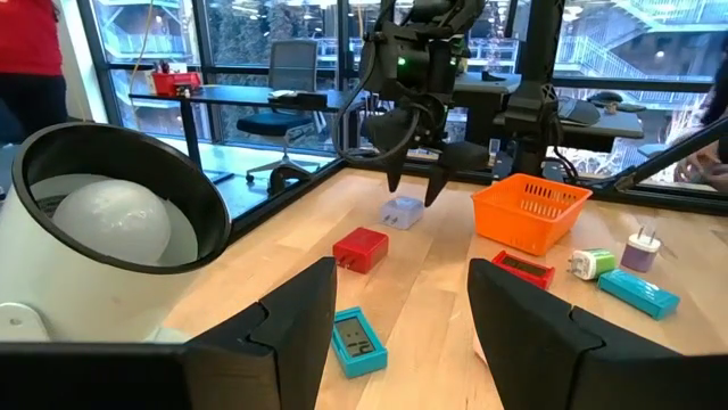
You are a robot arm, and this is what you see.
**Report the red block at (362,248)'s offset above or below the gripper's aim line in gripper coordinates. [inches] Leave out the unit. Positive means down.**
5.1

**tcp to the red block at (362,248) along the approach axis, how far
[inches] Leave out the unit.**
11.0

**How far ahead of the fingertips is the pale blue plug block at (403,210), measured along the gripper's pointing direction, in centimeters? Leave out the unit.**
41.2

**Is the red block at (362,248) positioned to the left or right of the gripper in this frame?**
left

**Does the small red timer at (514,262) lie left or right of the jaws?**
right

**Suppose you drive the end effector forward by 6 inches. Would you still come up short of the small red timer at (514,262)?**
Yes.

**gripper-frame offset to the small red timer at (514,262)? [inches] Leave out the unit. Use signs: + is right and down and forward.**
(6.3, 5.9, 11.3)

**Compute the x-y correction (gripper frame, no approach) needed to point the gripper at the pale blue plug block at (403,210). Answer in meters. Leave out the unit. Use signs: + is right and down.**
(0.041, 0.132)

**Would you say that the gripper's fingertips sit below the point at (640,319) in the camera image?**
No.

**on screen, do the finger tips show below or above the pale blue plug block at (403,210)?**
Below.

